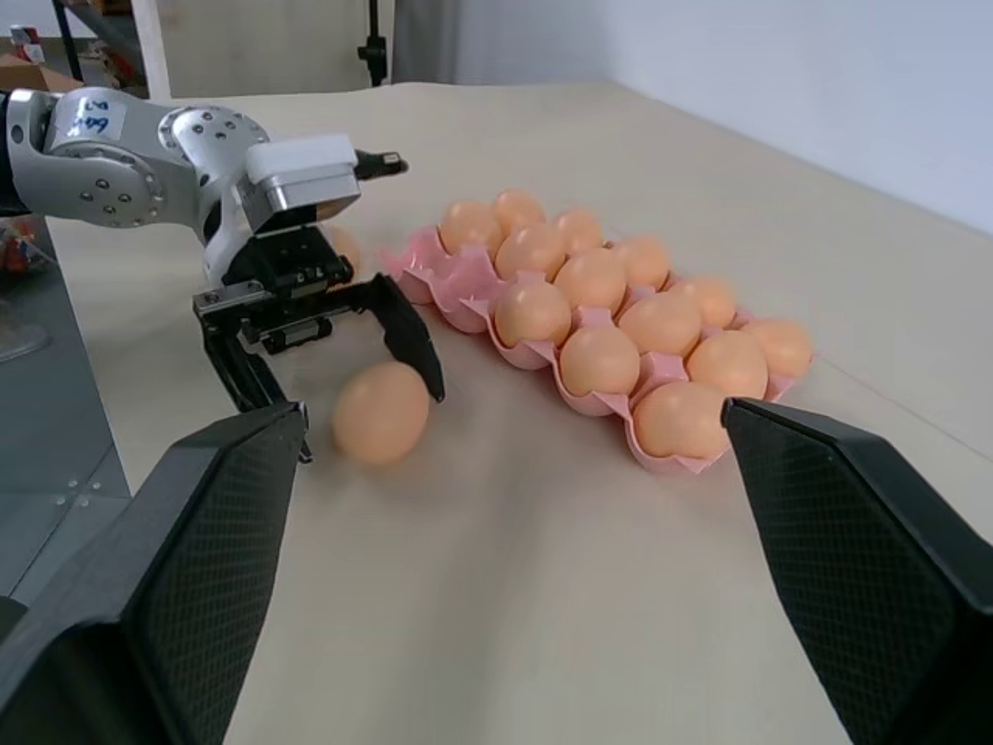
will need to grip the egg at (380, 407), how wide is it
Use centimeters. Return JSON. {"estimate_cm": 4.2}
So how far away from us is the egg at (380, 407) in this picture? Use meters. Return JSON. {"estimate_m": 0.266}
